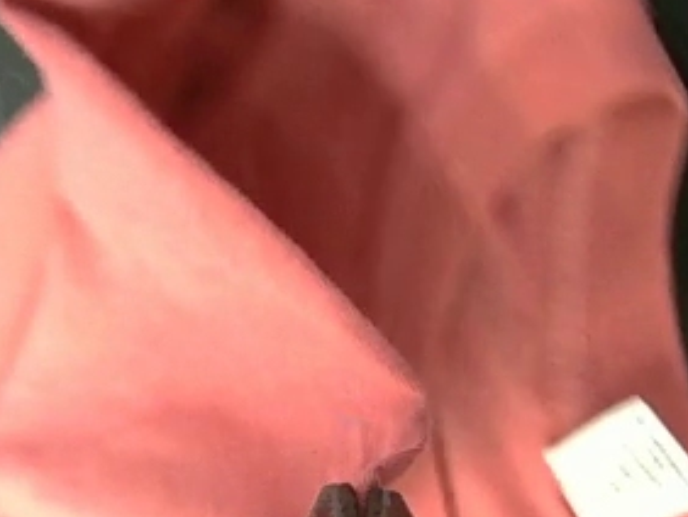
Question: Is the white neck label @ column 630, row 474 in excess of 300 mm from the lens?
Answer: No.

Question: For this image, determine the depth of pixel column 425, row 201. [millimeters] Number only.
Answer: 212

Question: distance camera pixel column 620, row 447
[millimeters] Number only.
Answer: 200

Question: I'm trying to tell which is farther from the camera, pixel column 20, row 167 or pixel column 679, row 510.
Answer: pixel column 20, row 167

